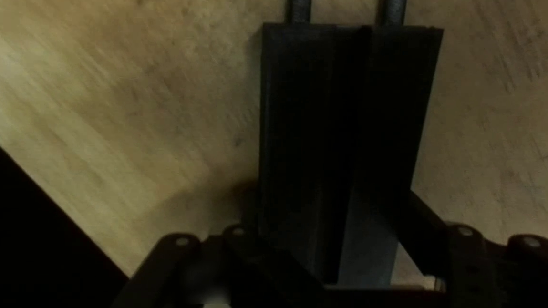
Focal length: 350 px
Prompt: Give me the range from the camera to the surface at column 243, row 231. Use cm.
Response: Estimated at 12 centimetres.

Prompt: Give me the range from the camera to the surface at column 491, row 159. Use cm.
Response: Estimated at 16 centimetres.

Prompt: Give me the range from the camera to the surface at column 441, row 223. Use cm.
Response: Estimated at 13 centimetres.

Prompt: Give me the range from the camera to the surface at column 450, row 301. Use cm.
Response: Estimated at 8 centimetres.

